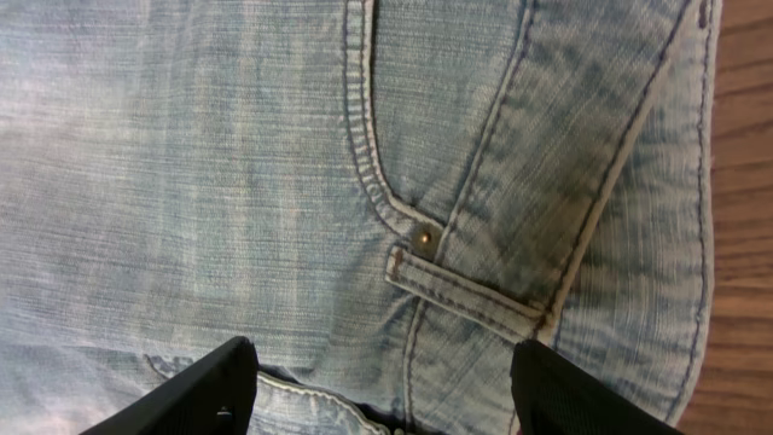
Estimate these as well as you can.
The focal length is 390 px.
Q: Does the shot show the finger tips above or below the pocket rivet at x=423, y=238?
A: below
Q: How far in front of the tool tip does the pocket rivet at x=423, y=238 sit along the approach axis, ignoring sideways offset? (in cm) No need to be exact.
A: 4
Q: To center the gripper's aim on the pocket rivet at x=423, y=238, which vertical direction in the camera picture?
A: up
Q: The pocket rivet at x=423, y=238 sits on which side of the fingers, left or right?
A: right
